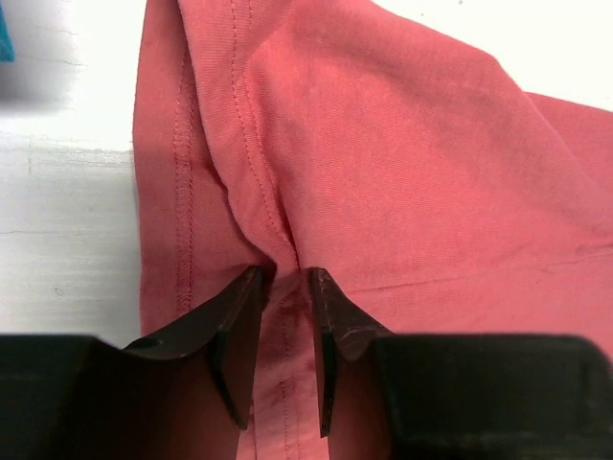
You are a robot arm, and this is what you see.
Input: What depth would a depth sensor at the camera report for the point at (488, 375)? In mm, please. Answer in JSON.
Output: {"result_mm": 32}
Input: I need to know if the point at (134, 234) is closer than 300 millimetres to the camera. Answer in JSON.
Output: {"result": true}
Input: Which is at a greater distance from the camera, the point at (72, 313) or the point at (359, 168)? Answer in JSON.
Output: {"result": "point at (359, 168)"}
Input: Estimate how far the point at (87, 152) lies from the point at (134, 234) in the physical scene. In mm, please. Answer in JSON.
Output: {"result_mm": 32}
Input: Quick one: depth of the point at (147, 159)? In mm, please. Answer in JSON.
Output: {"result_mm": 130}
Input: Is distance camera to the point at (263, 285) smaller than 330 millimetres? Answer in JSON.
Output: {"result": true}
